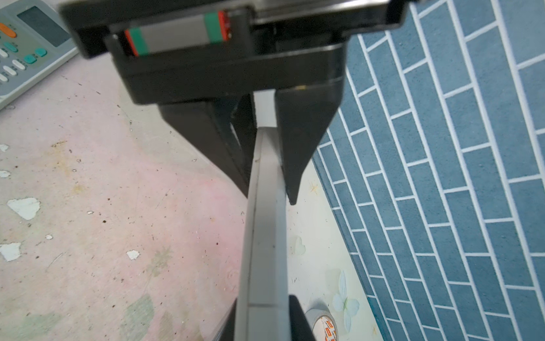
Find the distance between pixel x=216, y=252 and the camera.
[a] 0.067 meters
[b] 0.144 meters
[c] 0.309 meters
[c] 0.309 meters
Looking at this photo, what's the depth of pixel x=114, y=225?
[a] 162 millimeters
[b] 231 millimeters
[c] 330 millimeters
[b] 231 millimeters
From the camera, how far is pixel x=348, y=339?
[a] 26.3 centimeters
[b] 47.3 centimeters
[b] 47.3 centimeters
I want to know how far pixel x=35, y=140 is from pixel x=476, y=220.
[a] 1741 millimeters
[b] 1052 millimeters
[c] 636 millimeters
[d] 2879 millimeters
[c] 636 millimeters
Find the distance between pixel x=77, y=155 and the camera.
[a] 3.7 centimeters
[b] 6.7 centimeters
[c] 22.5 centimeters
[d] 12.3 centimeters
[c] 22.5 centimeters
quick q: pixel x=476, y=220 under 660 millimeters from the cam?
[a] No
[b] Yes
[b] Yes
